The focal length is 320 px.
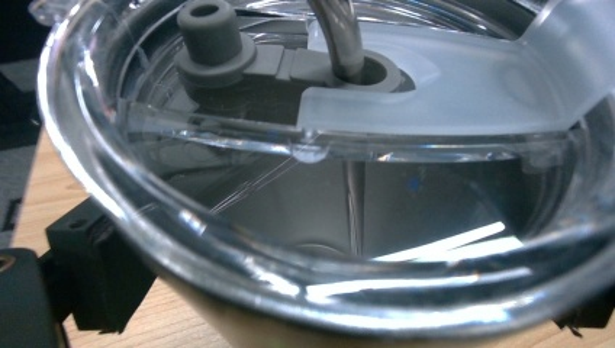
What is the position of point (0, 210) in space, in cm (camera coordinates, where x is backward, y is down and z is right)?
(-90.5, 10.6, -88.8)

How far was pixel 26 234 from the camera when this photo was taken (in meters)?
0.205

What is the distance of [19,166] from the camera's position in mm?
997

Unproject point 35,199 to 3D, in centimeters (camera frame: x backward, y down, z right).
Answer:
(-22.0, 1.8, -19.1)

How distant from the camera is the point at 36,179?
0.751 feet

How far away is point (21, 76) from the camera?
1.216m

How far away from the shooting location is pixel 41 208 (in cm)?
21.6

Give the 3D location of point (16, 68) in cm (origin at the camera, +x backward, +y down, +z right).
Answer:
(-124.3, -41.9, -115.5)

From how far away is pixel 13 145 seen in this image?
1028mm

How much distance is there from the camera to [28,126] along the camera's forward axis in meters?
1.058

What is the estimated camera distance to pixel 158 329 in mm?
173

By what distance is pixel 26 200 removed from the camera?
0.218m
